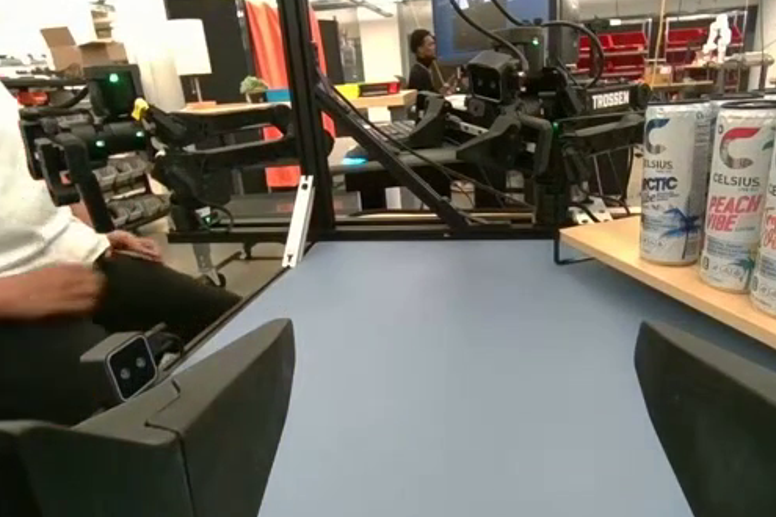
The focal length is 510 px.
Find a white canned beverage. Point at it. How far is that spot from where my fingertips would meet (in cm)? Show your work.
Where the fingertips would meet: pixel (476, 345), depth ≈ 10.9 cm
White canned beverage: pixel (748, 116), depth ≈ 40.4 cm
Ahead = object depth − fingertip depth = 40.4 − 10.9 = 29.5 cm
Right of the fingertips ≈ 24.8 cm
Down from the fingertips ≈ -13.3 cm
Distance = √(ahead² + right² + down²) = √(29.5² + 24.8² + (-13.3)²) = 40.8 cm
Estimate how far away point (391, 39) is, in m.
4.265
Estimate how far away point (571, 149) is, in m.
0.691
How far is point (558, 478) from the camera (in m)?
0.341
